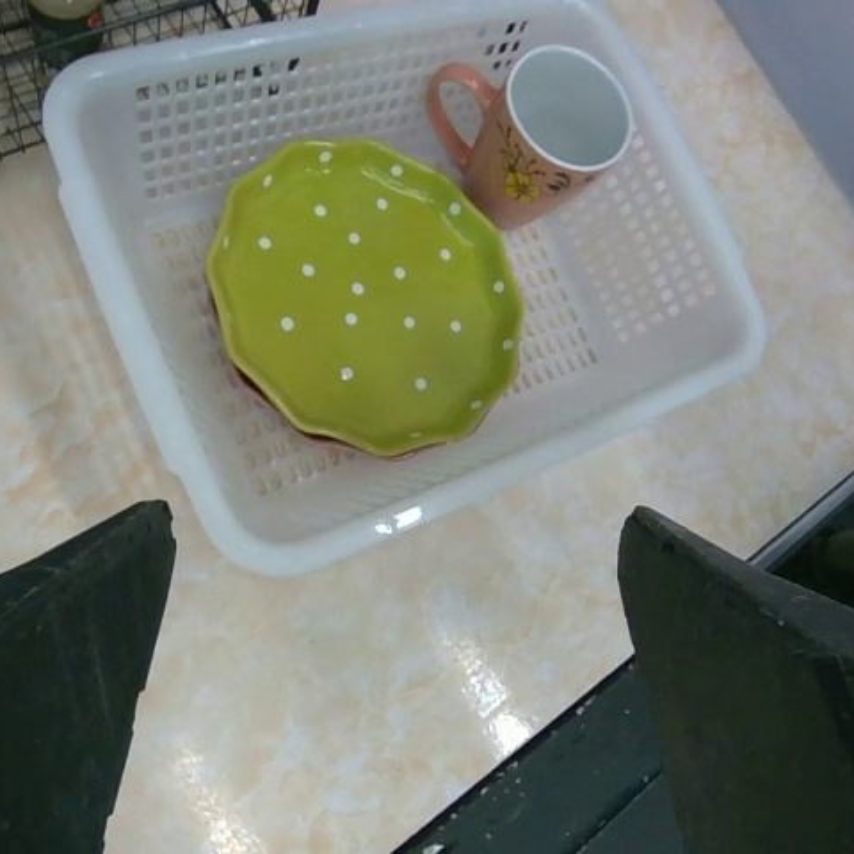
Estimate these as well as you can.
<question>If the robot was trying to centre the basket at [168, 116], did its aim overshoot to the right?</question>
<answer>yes</answer>
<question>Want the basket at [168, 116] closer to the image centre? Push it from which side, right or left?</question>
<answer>left</answer>
